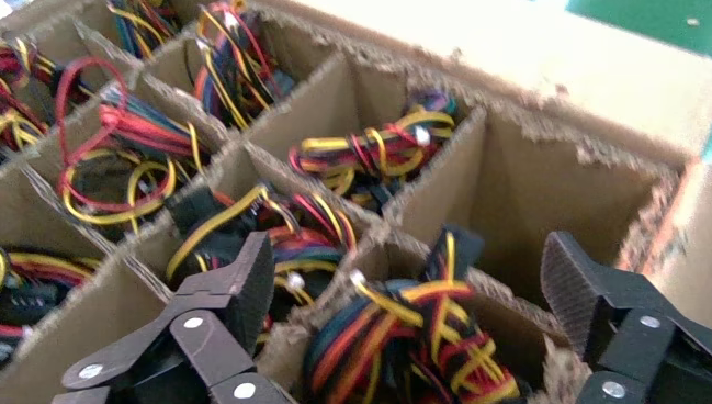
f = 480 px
Query: Depth estimate for the spot at (176, 334), please. Tell me briefly.
Result: I'd say 10 cm.
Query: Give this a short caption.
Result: Gripper over bundled wires in a divided box
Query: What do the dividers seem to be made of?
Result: They seem to be made of cardboard.
Query: Measured from the camera, is the spot at (535, 275) farther than the spot at (296, 255)? Answer yes or no.
Result: Yes.
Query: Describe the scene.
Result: A cardboard box split into compartments holds bundles of colorful cables, mostly red, yellow, black and blue. One compartment near the right looks empty. Two dark gripper fingers reach in from the bottom of the view.
Query: Depth reading at the spot at (562, 127)? Tell me briefly.
Result: Maybe 22 cm.
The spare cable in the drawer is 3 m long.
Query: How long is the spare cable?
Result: The spare cable is 3 m long.
Query: how far away is the point @ (409, 355) from the camera in this shot
Tell me briefly.
Result: It's 21 cm away.
